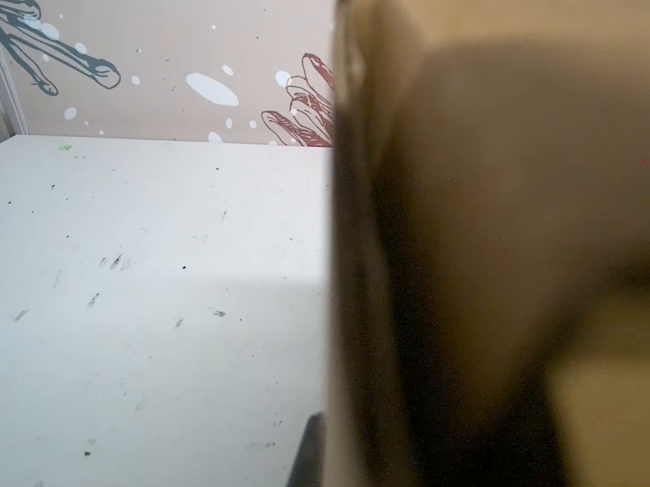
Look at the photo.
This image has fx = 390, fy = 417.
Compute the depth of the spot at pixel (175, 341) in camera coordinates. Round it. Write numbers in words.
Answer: nine inches
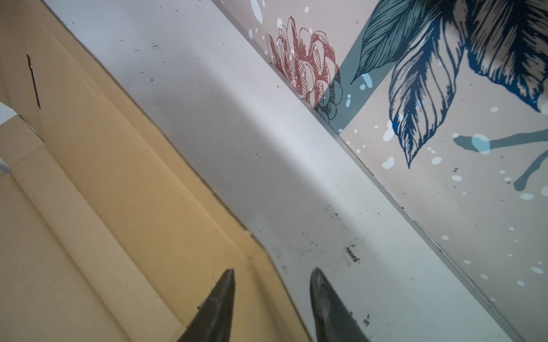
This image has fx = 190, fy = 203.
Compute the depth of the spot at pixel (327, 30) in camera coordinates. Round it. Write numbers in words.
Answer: fifteen inches
